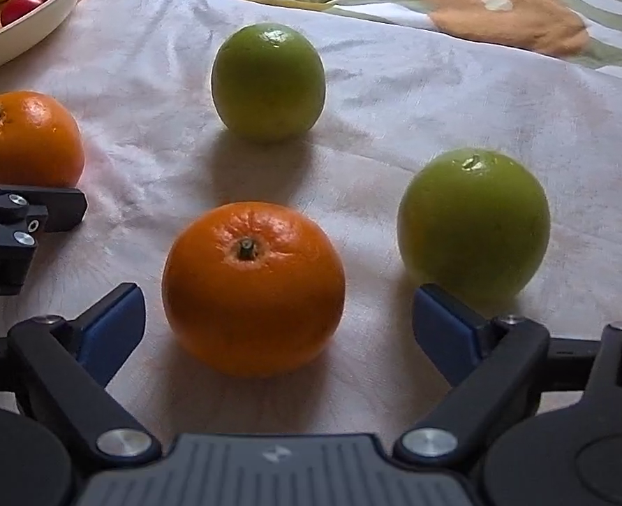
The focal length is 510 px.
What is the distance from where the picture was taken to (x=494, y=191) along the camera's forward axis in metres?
0.160

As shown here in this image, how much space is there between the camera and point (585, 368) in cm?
8.9

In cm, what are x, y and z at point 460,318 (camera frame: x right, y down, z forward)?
(3.4, 1.6, 11.6)

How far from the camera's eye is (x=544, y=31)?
64.0 centimetres

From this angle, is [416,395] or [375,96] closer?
[416,395]

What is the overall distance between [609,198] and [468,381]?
188mm

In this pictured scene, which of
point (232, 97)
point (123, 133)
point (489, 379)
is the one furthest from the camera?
point (123, 133)

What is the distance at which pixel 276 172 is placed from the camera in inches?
8.92

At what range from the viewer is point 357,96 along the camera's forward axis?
0.849ft

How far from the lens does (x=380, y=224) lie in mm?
212

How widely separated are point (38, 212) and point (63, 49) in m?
0.175

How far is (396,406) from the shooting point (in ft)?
0.549

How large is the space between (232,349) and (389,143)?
13.3 cm

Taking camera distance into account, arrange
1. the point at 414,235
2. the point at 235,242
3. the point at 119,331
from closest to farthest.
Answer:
the point at 119,331 < the point at 235,242 < the point at 414,235

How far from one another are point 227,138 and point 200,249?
0.101 meters

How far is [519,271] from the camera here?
0.162 meters

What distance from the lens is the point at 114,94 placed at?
256 mm

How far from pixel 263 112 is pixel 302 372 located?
110 mm

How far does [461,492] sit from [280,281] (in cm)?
10.0

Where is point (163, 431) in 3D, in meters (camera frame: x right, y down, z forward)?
(-0.047, 0.060, 0.160)

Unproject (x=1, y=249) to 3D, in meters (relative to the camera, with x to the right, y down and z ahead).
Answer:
(-0.089, 0.002, 0.133)

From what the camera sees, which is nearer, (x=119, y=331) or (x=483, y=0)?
(x=119, y=331)

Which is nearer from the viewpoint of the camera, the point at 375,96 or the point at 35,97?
the point at 35,97
